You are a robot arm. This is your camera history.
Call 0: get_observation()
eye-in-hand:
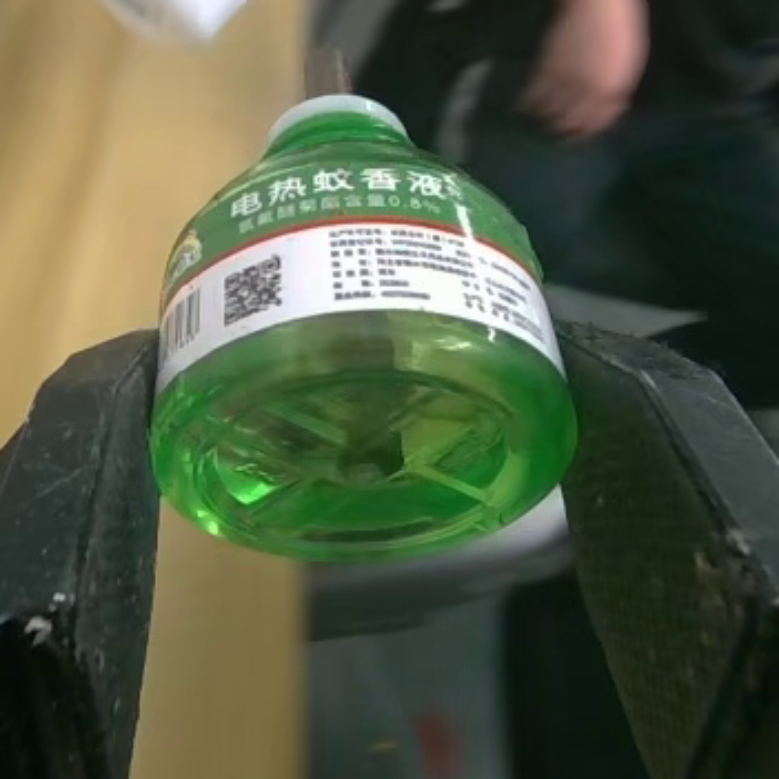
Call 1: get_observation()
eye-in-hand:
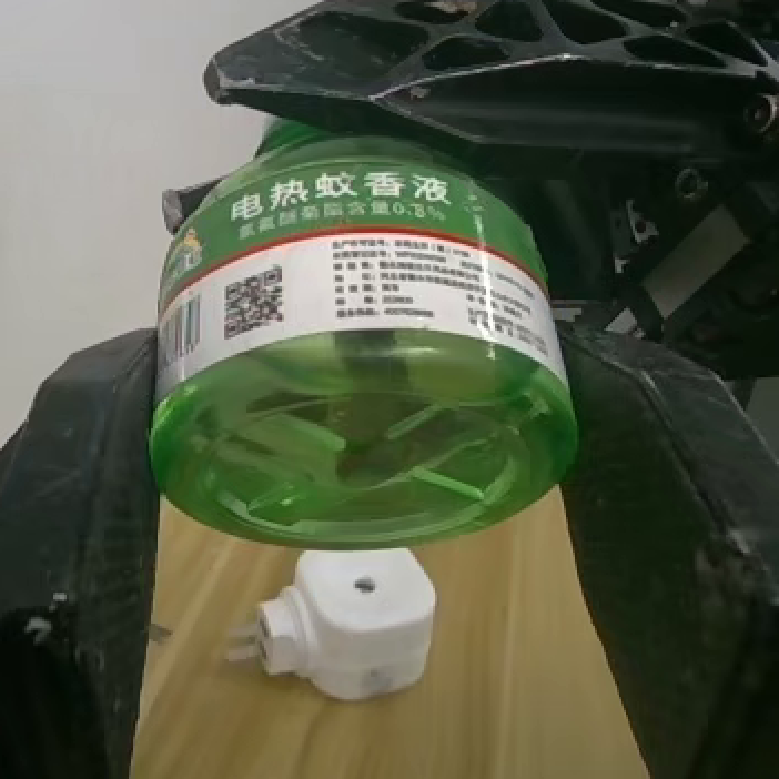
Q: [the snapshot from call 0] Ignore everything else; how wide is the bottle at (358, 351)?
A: Looks like 4.0 cm.
